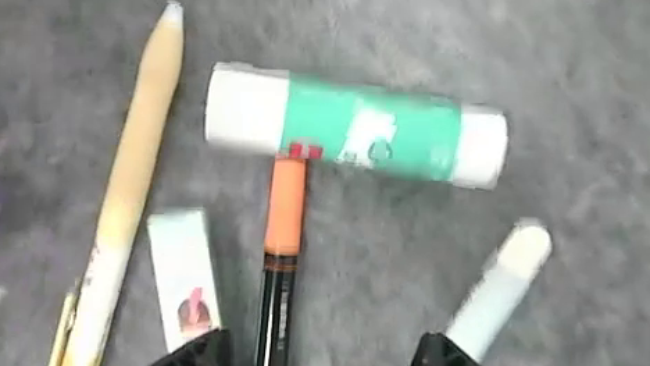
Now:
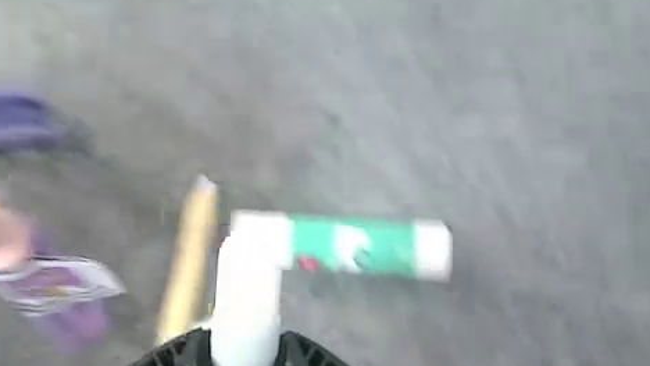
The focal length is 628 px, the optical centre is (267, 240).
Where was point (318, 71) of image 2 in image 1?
out of view
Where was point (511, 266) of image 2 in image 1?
[572, 175]
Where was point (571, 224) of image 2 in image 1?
out of view
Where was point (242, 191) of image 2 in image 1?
[224, 30]
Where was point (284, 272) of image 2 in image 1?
[273, 153]
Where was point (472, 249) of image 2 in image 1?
[527, 148]
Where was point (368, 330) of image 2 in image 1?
[375, 240]
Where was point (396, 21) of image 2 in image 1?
out of view
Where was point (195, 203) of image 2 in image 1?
[156, 45]
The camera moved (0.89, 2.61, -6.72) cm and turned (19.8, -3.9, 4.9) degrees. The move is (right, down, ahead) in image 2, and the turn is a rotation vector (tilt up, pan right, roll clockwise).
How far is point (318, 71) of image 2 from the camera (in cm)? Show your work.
Match in image 1: out of view, so can't triangulate
Depth ≈ 27.1 cm
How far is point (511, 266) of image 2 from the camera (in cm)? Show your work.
Match in image 1: (572, 175)
Lens distortion: small
With the camera's turn undone = (572, 175) rotated by (-19.8, 3.9, -4.9) degrees = (635, 367)
Disparity in x = 635 − 511 = 124 px
Pixels from centre = 635 − 267 = 368 px
Depth = (focal length × move right − pixels from centre × move ahead) / disparity = (628 × 0.89 − 368 × (-6.72)) / 124 = (558.92 − (-2472.96)) / 124 = 3031.88 / 124 = 24.5 cm
